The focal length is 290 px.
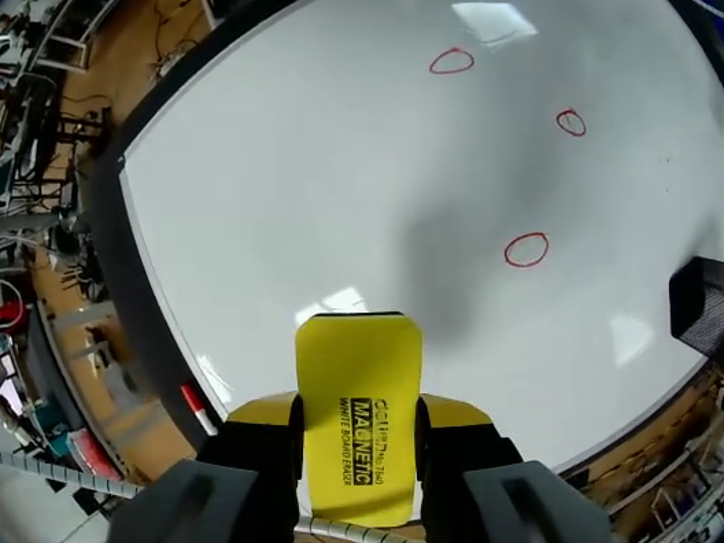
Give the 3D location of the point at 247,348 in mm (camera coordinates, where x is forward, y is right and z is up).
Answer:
(259, -111, -75)

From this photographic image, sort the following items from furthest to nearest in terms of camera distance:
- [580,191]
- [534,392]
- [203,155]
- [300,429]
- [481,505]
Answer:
[203,155], [534,392], [580,191], [300,429], [481,505]

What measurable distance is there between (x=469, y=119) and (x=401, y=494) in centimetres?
23.8

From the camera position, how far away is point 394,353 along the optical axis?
0.324 ft

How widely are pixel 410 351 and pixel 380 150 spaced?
162 mm

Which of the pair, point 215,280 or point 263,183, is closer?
point 263,183

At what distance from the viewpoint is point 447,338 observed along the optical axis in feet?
0.718

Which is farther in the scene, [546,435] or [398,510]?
[546,435]

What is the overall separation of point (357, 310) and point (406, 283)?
4.5 cm

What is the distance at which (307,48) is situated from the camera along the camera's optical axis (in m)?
0.203

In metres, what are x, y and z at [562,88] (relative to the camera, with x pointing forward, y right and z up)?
(0.164, 0.171, 0.156)

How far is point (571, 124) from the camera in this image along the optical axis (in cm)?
16.9

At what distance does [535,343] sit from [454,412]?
164mm

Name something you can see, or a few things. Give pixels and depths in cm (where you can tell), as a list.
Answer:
- black mesh holder (706, 306)
- yellow eraser (358, 402): 9.6 cm
- whiteboard (325, 170): 21.8 cm

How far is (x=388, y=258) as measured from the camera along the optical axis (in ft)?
0.718

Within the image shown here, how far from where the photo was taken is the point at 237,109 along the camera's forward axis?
0.738 ft

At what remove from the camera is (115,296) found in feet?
0.999

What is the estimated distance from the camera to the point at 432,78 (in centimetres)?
18.9
